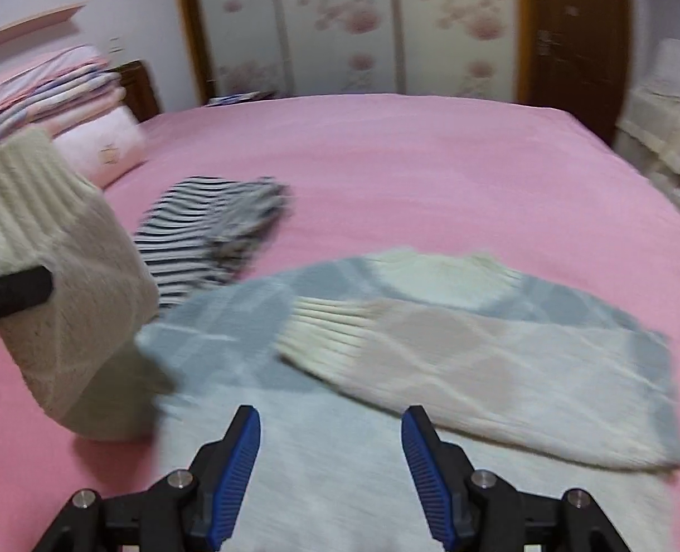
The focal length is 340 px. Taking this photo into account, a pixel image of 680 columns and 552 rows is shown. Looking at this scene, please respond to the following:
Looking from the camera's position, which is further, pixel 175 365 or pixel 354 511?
pixel 175 365

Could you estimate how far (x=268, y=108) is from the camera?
51.59 inches

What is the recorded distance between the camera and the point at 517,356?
273mm

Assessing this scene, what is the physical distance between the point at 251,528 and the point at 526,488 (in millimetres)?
202

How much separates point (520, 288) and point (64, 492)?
52.5 centimetres

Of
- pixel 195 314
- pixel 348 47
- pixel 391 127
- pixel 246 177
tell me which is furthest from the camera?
pixel 348 47

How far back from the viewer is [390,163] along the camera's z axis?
0.66 meters

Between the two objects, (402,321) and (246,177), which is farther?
(246,177)

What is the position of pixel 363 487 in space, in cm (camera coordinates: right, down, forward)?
(1.7, 14.6, 20.4)

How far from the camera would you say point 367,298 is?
1.137 feet

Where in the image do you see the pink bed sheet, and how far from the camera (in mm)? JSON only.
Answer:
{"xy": [441, 163], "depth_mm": 643}

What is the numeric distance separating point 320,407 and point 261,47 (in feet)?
7.77

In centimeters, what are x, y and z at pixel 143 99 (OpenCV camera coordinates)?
(-105.6, -101.8, 147.4)

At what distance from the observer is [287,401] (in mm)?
263

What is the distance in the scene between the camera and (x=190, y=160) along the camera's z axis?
0.88 m

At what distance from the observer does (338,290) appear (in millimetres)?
358

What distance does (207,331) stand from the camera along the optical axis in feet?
1.07

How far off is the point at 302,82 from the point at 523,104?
1.40m
